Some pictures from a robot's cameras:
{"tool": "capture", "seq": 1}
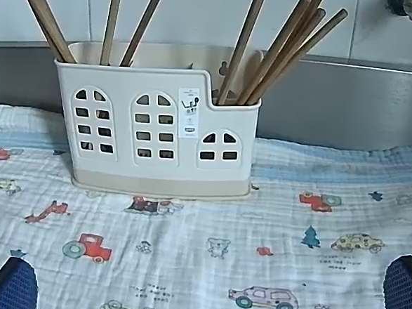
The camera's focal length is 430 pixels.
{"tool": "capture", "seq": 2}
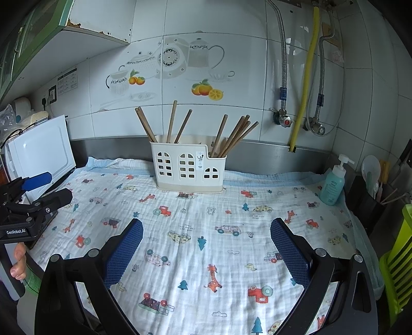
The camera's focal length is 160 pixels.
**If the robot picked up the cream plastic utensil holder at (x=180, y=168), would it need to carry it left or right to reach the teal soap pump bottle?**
right

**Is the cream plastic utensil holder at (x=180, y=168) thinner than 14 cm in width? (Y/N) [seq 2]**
N

